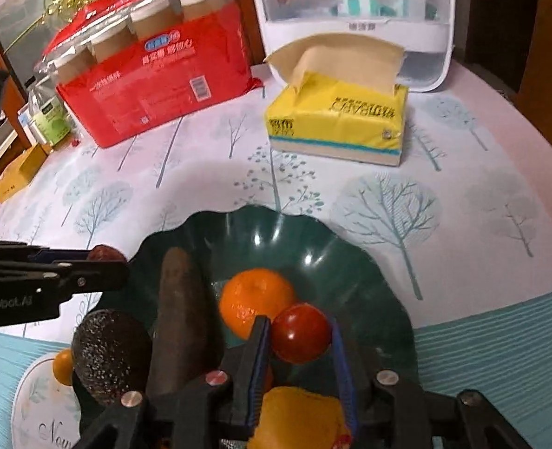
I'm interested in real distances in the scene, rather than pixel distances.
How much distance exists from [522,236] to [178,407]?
27.2 cm

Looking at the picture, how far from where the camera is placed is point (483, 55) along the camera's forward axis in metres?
1.853

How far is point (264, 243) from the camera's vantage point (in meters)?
0.205

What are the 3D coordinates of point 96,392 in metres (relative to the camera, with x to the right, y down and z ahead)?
(-0.115, 0.099, 0.127)

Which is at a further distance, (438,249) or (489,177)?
(489,177)

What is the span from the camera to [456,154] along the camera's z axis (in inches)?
9.89

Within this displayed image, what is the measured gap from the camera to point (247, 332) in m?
0.152

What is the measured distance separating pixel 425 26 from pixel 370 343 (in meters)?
0.352

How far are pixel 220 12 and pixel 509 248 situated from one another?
417 mm

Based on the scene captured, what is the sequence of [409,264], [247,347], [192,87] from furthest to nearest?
[192,87], [409,264], [247,347]

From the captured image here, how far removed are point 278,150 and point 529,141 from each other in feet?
1.083

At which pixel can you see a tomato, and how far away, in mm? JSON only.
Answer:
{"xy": [300, 333], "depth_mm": 106}

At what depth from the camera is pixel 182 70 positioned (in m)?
0.341

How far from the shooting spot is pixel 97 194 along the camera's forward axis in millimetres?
333

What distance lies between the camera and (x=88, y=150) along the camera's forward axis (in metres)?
0.441

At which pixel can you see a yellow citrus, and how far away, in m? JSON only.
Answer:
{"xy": [297, 434], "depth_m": 0.097}

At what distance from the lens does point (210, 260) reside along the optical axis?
0.698 ft

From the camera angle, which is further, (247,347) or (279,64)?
(279,64)

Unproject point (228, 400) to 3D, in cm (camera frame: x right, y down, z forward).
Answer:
(-1.5, 5.0, 7.0)
